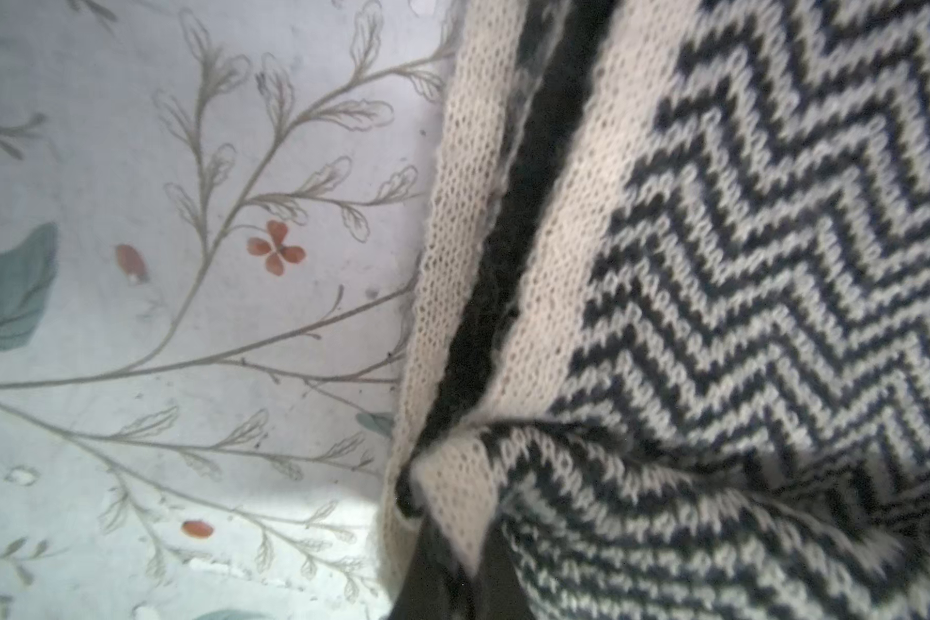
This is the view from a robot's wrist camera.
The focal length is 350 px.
Operator: Are the gripper and the scarf near <748, 269> aligned to within 4.1 centimetres?
Robot: no
Operator: Would the hand remain short of the scarf near <748, 269> following a 3 centimetres forward move along its axis?
Robot: no
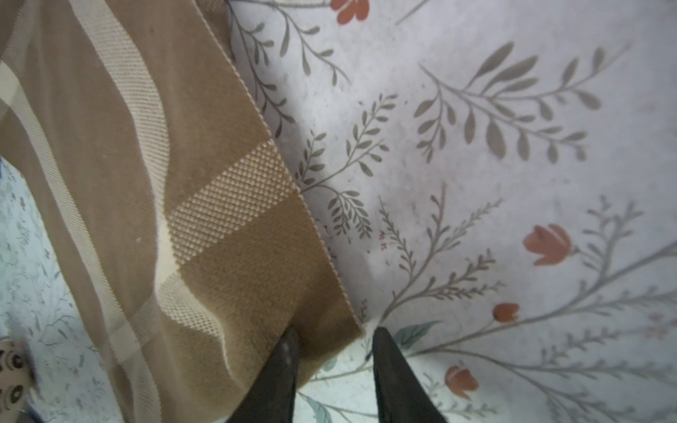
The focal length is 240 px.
Operator: Are the gripper and the scarf near <219, 255> aligned to within 4 centimetres?
Robot: no
